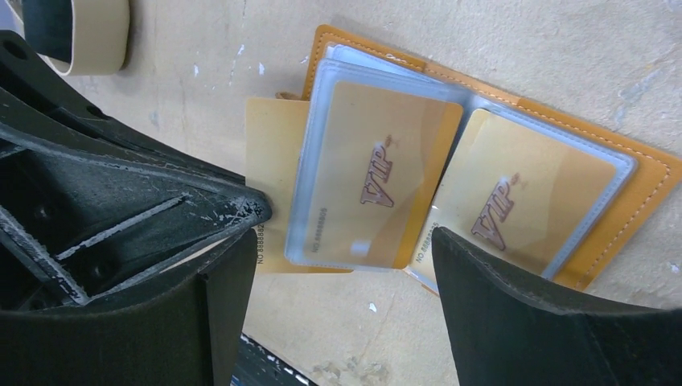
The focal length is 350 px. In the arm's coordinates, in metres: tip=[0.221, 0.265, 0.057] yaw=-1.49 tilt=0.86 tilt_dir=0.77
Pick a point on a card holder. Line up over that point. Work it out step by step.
Card holder: pixel (655, 174)
Spot straight below the gripper: (356, 228)
Offset right in the picture: about 0.101 m
Offset up in the picture: about 0.031 m
Picture right, in the arm's axes = (cos(yaw), sin(yaw)) = (cos(-1.49), sin(-1.49)) = (0.081, -0.997)
Picture up, in the arm's axes = (-sin(yaw), cos(yaw)) = (0.997, 0.081)
Move = offset right * picture right + offset up * picture up = 0.101 * (0.081, -0.997) + 0.031 * (0.997, 0.081) = (0.039, -0.098) m
Goal = tip + move = (0.221, 0.265) + (0.039, -0.098) = (0.260, 0.167) m
Distance to move = sqrt(0.039^2 + (-0.098)^2) = 0.105 m
Lined up before the move (within 0.02 m)? 0.105 >= 0.02, so no
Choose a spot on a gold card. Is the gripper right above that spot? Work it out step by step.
Gold card: pixel (524, 184)
Spot straight below the gripper: (356, 228)
Offset right in the picture: about 0.061 m
Offset up in the picture: about 0.023 m
Picture right, in the arm's axes = (cos(yaw), sin(yaw)) = (cos(-1.49), sin(-1.49)) = (0.081, -0.997)
Picture up, in the arm's axes = (-sin(yaw), cos(yaw)) = (0.997, 0.081)
Move = offset right * picture right + offset up * picture up = 0.061 * (0.081, -0.997) + 0.023 * (0.997, 0.081) = (0.028, -0.059) m
Goal = tip + move = (0.221, 0.265) + (0.028, -0.059) = (0.249, 0.206) m
Distance to move = sqrt(0.028^2 + (-0.059)^2) = 0.065 m
Lined up (within 0.02 m)? 0.065 >= 0.02, so no
